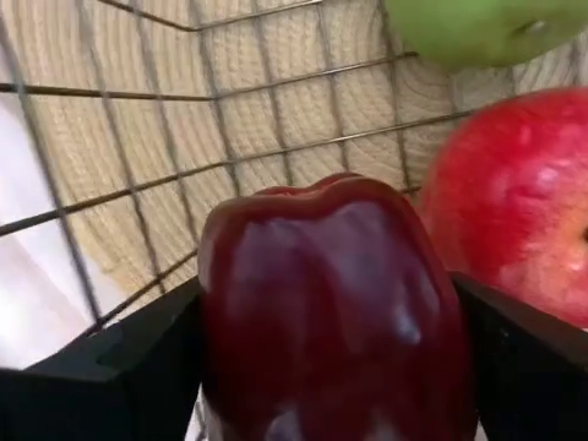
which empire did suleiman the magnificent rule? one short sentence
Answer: he ruled the ottoman empire.
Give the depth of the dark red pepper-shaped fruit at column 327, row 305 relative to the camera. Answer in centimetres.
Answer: 7.6
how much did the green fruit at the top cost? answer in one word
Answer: unknown
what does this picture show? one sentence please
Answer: a shiny dark red, pepper-shaped object is up close in front of dark gripper parts, with a wire basket, a round red fruit and a green fruit around it.
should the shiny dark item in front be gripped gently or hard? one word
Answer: gently
